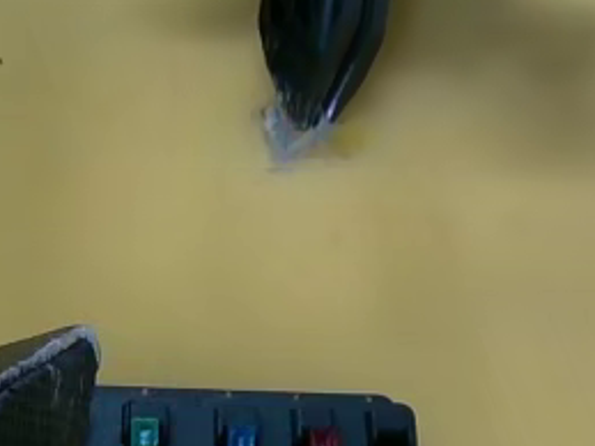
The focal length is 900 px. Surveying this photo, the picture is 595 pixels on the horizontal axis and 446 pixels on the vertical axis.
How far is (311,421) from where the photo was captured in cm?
17.5

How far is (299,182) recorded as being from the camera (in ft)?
0.766

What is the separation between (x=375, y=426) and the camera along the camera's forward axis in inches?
6.93

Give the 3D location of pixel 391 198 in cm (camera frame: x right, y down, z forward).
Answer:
(2.5, -0.6, 23.6)

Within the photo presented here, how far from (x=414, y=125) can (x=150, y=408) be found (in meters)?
0.116

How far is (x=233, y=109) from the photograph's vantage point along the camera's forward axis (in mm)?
241

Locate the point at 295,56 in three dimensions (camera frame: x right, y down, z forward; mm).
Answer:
(0, -42, 227)

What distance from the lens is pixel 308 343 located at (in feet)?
0.688

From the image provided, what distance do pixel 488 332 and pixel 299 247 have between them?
0.168ft

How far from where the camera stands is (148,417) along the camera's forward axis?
170 millimetres

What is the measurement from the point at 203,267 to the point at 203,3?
0.083 m

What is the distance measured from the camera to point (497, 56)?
0.265 meters

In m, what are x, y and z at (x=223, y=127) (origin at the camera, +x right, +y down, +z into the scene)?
(-0.019, -0.025, 0.237)

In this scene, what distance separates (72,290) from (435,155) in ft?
0.337

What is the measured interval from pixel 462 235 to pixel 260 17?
78mm

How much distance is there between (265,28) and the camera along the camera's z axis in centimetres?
23.6

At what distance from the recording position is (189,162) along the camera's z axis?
23.0 centimetres
